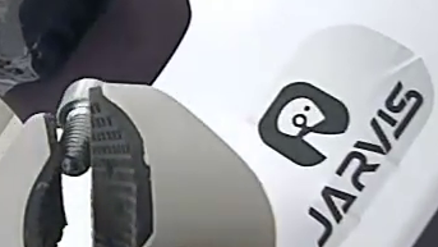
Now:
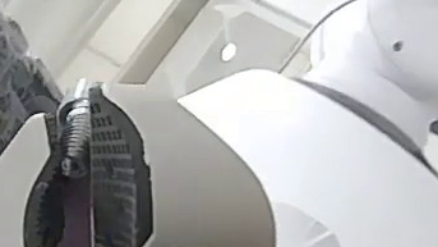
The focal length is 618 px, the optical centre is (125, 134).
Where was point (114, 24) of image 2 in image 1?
out of view
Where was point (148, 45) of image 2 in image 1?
out of view
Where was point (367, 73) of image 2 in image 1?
out of view
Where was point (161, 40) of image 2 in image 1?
out of view
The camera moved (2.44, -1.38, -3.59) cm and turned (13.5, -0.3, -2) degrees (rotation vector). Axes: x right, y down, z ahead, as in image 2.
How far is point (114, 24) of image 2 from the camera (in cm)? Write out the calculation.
Same point in image 1: out of view, so can't triangulate
Depth by eye ≈ 494.0 cm
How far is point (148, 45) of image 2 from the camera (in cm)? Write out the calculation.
Same point in image 1: out of view, so can't triangulate
Depth by eye ≈ 483.2 cm
